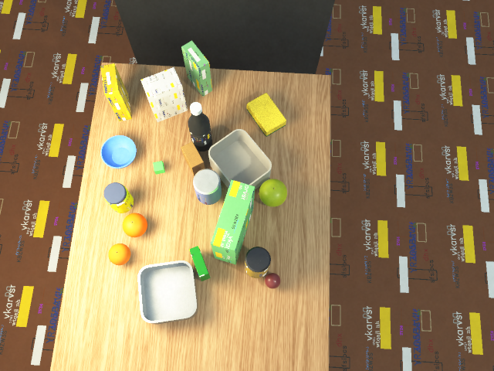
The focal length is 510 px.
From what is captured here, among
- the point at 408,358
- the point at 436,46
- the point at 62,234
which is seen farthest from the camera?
the point at 436,46

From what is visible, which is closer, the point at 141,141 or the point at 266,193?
the point at 266,193

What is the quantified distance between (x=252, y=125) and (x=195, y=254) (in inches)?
17.55

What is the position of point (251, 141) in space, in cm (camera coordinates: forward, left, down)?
(146.1, -1.2, -12.5)

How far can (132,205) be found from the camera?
4.771 ft

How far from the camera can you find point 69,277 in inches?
55.10

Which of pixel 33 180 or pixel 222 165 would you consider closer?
pixel 222 165

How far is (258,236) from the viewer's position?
1441 millimetres

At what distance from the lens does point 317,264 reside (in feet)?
4.650

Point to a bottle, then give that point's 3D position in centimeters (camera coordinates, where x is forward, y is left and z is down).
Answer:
[199, 128], at (137.6, 12.9, -15.4)

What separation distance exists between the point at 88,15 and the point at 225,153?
1.400m

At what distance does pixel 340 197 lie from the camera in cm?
220.2

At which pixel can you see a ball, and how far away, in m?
[272,280], 1.360 m

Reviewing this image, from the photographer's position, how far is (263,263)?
4.247 feet

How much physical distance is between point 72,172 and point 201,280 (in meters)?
1.109

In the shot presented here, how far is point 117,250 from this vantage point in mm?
1370

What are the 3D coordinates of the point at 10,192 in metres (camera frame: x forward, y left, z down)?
(2.194, 1.022, 0.032)

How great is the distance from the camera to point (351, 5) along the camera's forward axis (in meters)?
2.511

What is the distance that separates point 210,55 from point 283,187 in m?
0.851
